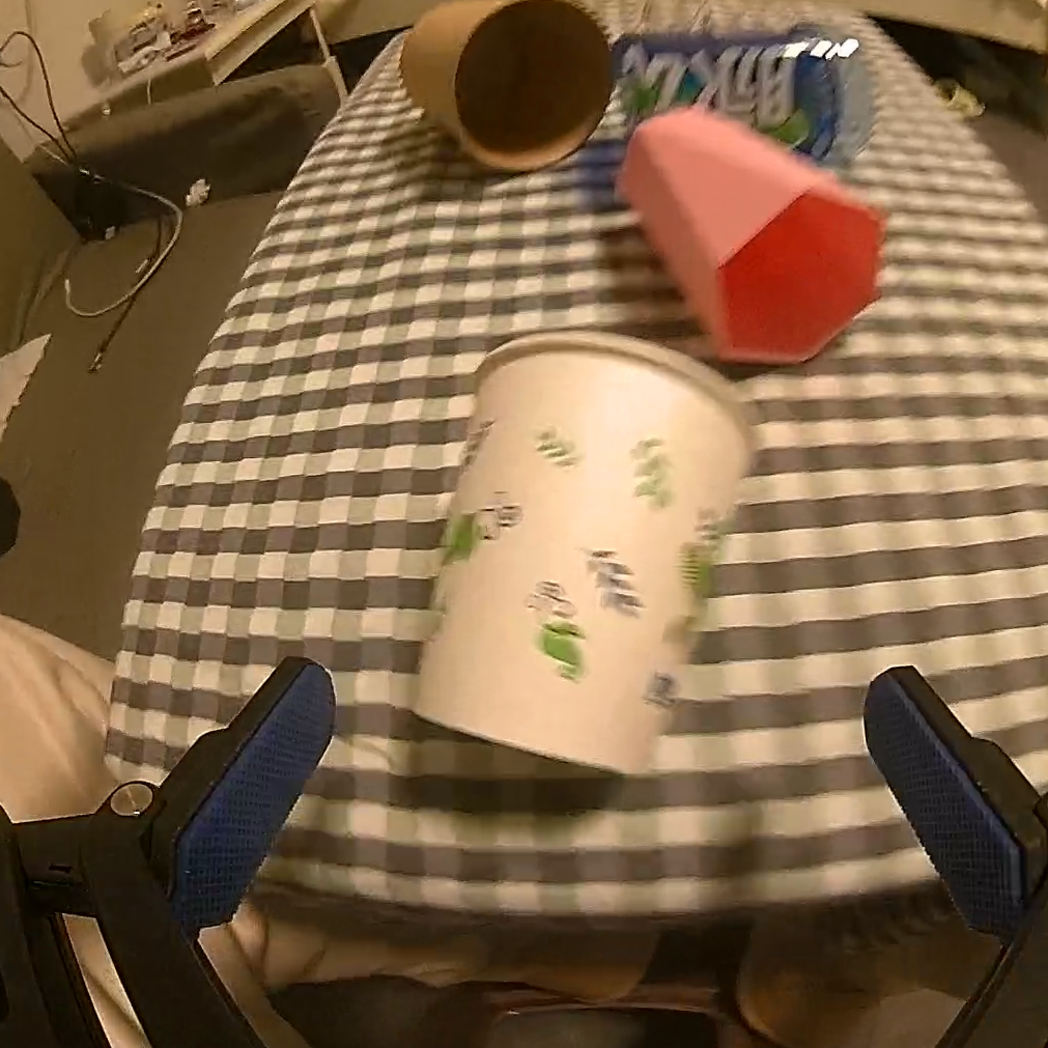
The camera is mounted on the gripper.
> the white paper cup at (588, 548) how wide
5.5 cm
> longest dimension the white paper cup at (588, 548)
8.2 cm
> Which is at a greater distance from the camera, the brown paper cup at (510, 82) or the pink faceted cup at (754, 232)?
the brown paper cup
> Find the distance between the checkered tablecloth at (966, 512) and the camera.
17.4 cm
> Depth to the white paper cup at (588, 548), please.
11.6 cm
